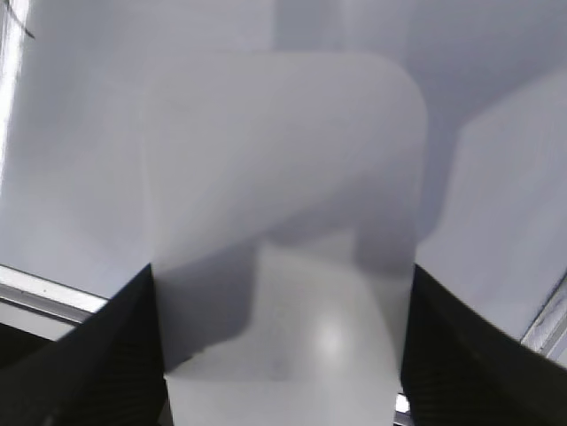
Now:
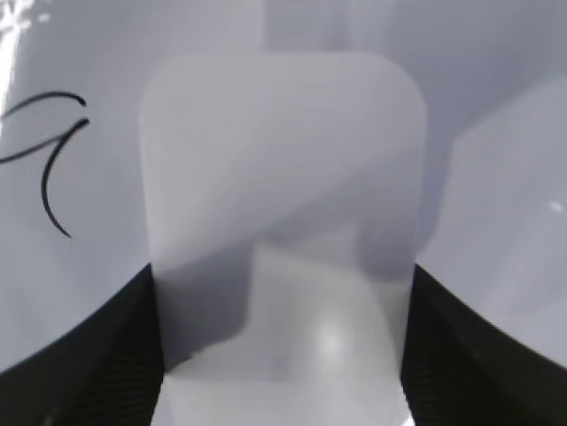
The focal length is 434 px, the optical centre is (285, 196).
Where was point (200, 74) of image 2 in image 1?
out of view
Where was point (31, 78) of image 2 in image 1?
out of view
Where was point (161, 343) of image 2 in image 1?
on the gripper
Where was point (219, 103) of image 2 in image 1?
out of view
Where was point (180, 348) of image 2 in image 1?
moved
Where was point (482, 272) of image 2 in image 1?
[506, 79]
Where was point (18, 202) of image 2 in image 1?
out of view
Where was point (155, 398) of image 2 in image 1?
on the gripper
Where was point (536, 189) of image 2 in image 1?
out of view
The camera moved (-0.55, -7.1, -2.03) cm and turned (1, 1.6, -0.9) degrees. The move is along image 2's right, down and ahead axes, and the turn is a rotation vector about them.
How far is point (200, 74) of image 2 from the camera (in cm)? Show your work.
Match in image 1: out of view, so can't triangulate
Depth by eye ~ 9.0 cm
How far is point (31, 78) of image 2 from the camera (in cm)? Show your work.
Match in image 1: out of view, so can't triangulate
Depth by eye ~ 16.9 cm
